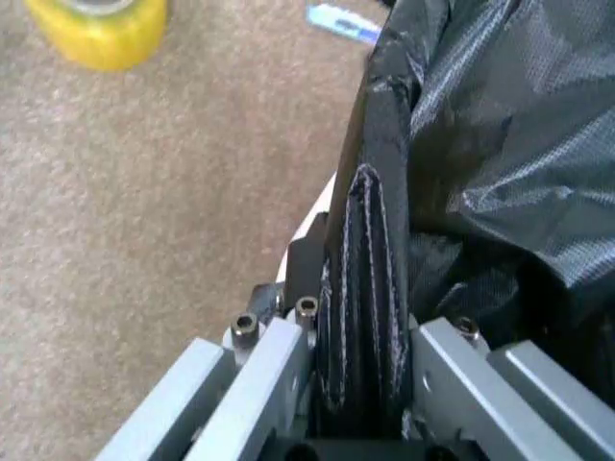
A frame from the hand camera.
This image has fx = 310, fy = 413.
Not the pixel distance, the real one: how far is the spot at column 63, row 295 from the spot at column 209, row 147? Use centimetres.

15.9

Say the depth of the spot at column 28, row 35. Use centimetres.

27.1

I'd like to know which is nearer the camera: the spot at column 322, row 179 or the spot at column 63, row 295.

spot at column 63, row 295

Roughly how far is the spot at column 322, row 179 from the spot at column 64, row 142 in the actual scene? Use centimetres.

24.8

